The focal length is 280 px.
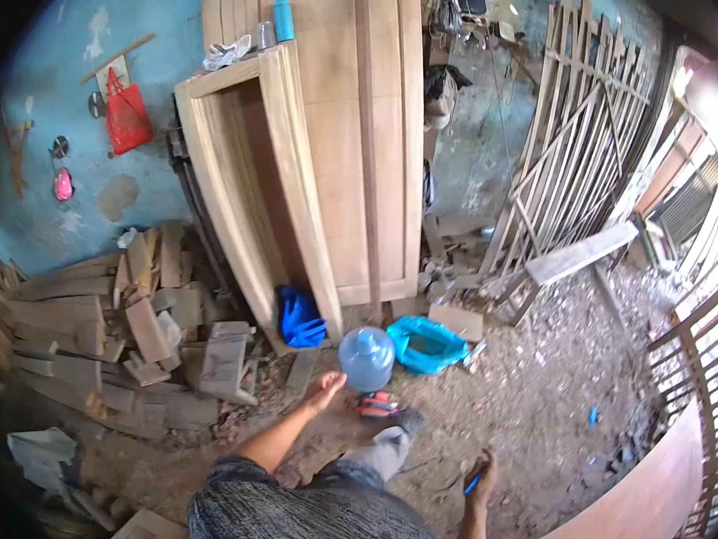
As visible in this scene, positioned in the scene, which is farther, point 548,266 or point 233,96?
point 548,266

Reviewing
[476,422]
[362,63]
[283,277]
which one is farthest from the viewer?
[283,277]

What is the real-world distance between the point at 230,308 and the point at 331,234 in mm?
831

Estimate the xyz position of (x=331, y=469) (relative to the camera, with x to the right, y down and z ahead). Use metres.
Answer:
(-0.075, 0.475, 0.531)

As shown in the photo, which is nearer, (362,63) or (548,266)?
(362,63)

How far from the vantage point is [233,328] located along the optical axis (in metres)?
1.40

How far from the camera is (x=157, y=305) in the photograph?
1.40m

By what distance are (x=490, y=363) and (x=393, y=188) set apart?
1201 mm

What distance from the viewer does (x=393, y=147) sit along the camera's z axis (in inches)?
44.34

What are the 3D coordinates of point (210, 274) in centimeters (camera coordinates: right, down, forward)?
(-92.0, 2.9, 153.2)

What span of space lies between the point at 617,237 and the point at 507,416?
184.6cm

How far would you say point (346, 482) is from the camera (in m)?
0.49

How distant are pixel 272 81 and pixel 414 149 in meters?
0.68

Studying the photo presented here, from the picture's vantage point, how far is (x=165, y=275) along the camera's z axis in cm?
145.2

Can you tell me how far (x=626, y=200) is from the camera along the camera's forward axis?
157.2cm

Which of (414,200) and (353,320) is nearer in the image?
(414,200)

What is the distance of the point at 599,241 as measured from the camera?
1594 mm

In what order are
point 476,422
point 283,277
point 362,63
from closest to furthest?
point 362,63 → point 476,422 → point 283,277

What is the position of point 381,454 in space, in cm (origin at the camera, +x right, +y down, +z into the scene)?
(5.5, 53.0, 66.3)

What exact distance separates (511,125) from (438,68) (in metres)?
0.60

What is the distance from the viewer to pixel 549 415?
47.13 inches

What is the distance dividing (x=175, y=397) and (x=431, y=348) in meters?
1.62

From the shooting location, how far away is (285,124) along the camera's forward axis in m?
0.82
